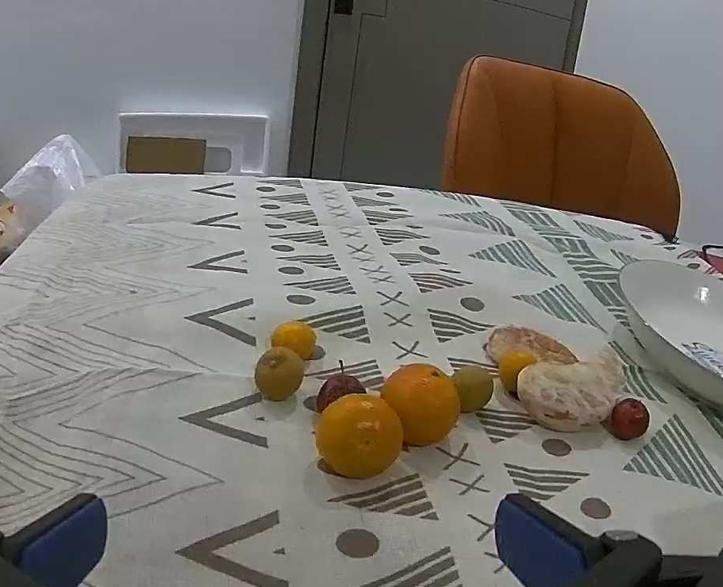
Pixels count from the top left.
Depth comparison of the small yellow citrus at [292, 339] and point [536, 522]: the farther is the small yellow citrus at [292, 339].
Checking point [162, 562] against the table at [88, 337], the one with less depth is point [162, 562].
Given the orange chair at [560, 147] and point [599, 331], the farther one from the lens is the orange chair at [560, 147].
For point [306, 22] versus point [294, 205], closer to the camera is point [294, 205].
